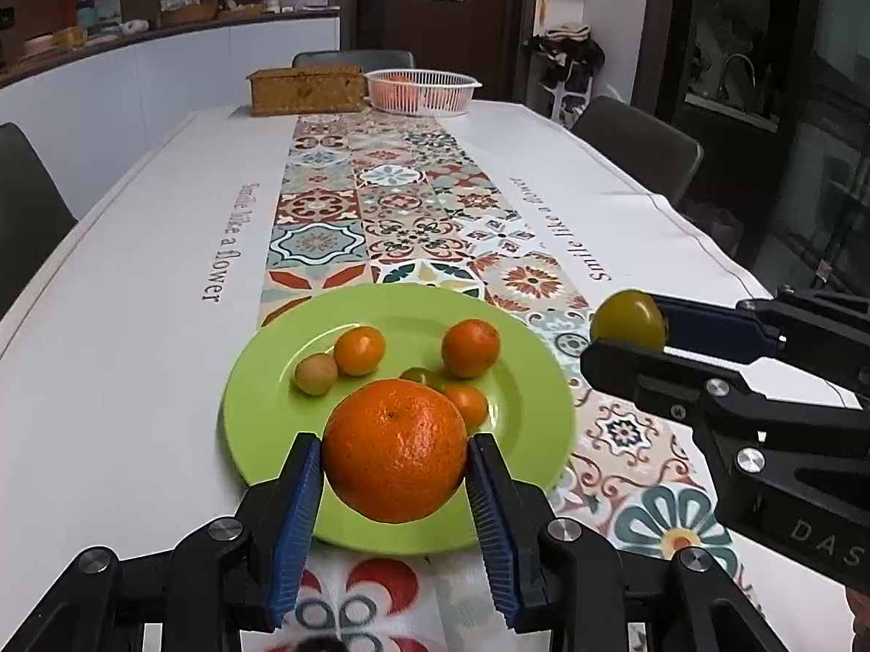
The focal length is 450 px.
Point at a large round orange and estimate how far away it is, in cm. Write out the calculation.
Location: (397, 439)
Endpoints: (323, 437), (464, 465)
Size in the image = √((464 − 323)² + (465 − 437)²) = 144 px
True size ≈ 3.7 cm
Depth = focal length × true size / size in the image = 450 × 3.7 / 144 = 11.6 cm
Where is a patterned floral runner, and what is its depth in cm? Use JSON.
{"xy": [384, 200], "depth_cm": 54.4}
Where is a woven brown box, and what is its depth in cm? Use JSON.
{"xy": [307, 90], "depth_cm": 88.2}
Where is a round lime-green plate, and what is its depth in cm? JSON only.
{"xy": [531, 419], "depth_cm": 26.9}
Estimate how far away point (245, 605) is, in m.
0.06
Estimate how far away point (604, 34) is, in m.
1.67
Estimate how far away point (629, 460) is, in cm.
25.9
